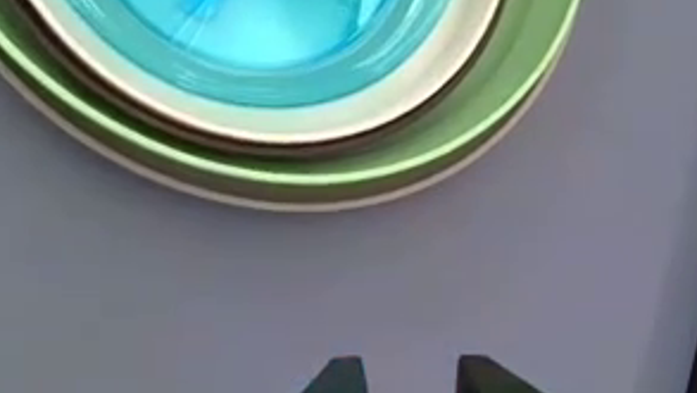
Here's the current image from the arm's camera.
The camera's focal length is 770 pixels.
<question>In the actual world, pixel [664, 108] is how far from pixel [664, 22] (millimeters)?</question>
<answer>Somewhere around 42 mm.</answer>
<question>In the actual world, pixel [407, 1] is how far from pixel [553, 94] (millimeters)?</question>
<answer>Somewhere around 87 mm.</answer>
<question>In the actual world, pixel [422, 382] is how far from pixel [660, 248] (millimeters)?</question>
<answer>Somewhere around 134 mm.</answer>
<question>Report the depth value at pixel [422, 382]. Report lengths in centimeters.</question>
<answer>I'd estimate 30.4 cm.</answer>
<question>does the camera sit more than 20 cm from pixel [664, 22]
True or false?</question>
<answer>true</answer>
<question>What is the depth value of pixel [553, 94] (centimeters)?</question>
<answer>It's roughly 34.8 cm from the lens.</answer>
